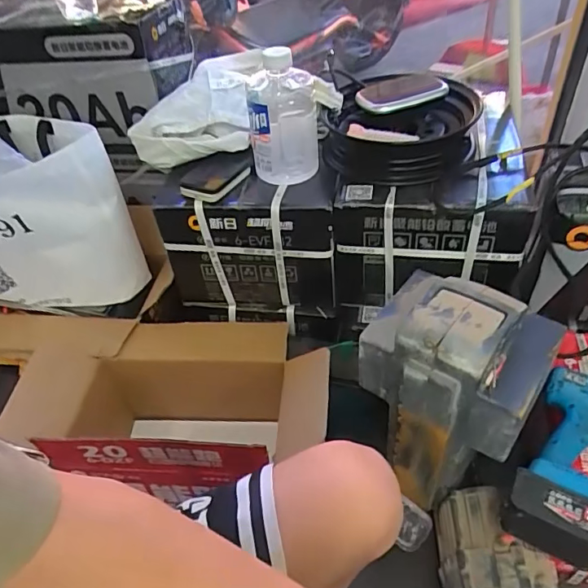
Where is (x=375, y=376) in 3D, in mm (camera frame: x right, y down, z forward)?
(110, 111, 675)

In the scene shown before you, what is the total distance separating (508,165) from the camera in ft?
2.56

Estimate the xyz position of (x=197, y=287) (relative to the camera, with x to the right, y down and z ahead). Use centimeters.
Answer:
(-16.5, -1.2, 85.9)

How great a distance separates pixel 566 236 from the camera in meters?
0.72

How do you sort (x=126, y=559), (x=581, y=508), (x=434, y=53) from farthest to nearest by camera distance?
(x=434, y=53) → (x=581, y=508) → (x=126, y=559)

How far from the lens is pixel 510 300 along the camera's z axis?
62.9 centimetres

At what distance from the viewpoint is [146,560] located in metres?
0.23

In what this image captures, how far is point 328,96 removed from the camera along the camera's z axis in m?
0.80

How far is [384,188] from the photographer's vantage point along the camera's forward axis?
0.76m

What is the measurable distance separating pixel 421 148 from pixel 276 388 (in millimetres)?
448

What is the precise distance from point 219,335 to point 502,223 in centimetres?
48.0

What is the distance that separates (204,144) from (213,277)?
0.699 feet

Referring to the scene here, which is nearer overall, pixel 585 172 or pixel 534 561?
pixel 534 561

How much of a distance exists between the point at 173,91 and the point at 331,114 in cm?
25.6

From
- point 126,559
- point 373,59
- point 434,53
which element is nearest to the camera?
point 126,559

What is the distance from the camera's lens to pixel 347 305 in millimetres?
866

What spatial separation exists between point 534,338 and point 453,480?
246mm

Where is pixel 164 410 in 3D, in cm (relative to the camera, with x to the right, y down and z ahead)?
(-23.6, 21.1, 91.2)

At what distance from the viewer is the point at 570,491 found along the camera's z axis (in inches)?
21.84

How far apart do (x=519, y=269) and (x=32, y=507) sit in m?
0.72

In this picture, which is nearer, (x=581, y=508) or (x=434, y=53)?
(x=581, y=508)

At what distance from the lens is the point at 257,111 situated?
0.69 m

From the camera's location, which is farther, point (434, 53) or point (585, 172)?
point (434, 53)
